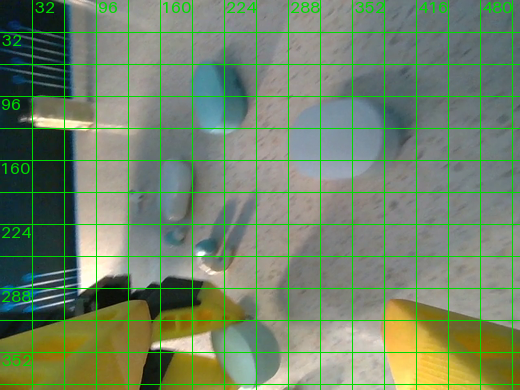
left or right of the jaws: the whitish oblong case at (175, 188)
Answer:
left
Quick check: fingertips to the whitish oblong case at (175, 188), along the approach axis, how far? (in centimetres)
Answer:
21.0 cm
